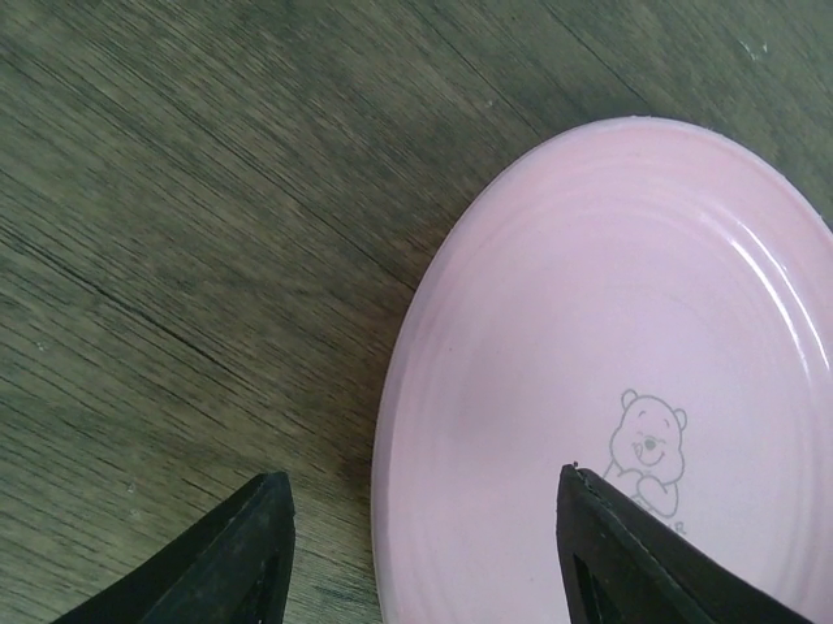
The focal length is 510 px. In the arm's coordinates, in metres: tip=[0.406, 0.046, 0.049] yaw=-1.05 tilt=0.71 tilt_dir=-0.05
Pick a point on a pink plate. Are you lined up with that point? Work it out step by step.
Pink plate: at (620, 312)
Where the gripper would land, going straight down: (363, 474)
Error right in the image ≈ 0.085 m
Error up in the image ≈ 0.045 m
Image right, in the arm's axes = (cos(yaw), sin(yaw)) = (cos(-1.05), sin(-1.05)) = (0.498, -0.867)
Image up, in the arm's axes = (-sin(yaw), cos(yaw)) = (0.867, 0.498)
Move = error right × image right + error up × image up = 0.085 × (0.498, -0.867) + 0.045 × (0.867, 0.498) = (0.081, -0.051) m
Target = tip + move = (0.406, 0.046) + (0.081, -0.051) = (0.487, -0.005) m
Length of the move = √(0.081² + (-0.051)²) = 0.096 m
Lined up (within 0.02 m)? 0.096 ≥ 0.02, so no
